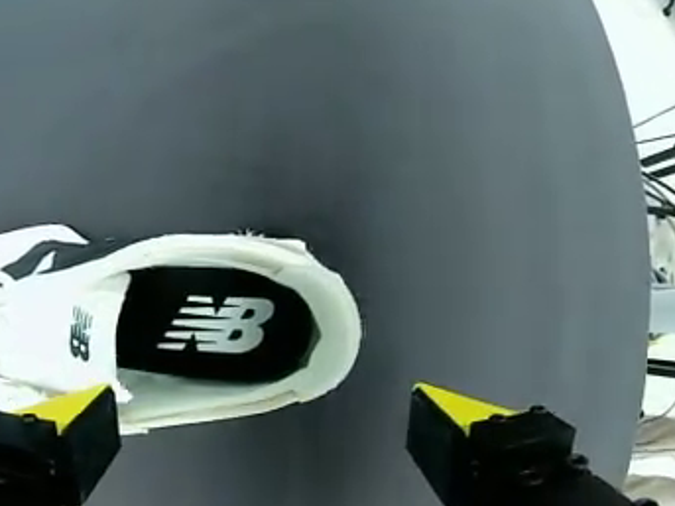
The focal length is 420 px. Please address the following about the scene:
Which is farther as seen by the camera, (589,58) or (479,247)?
(589,58)

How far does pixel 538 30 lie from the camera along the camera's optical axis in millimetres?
330

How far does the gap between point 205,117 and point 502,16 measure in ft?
0.936

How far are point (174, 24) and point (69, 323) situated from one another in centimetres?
22.8

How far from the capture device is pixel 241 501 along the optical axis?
235mm

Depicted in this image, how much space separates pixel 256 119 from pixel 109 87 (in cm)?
10.8

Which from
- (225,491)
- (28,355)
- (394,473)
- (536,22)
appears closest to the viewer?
(28,355)

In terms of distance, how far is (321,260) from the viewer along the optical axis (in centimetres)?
26.0

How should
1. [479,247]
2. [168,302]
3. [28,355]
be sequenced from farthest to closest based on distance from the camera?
1. [479,247]
2. [168,302]
3. [28,355]

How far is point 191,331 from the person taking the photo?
20.2 centimetres

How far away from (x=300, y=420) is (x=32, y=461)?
206 mm

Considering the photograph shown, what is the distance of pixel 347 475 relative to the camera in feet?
0.827

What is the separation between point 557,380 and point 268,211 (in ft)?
0.869

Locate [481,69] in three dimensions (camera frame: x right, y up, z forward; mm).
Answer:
(123, 146, 305)

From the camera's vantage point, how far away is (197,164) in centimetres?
24.8

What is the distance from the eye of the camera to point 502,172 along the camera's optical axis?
0.979ft

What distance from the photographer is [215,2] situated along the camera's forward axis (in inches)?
10.28

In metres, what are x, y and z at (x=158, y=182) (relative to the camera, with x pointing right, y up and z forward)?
(-0.112, 0.045, 0.241)

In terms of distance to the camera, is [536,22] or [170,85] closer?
[170,85]

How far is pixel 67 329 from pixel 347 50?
257 mm

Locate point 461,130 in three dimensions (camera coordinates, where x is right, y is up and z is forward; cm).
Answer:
(9.5, 8.9, 29.3)

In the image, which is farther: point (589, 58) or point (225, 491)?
point (589, 58)

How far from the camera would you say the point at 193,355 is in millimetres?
200
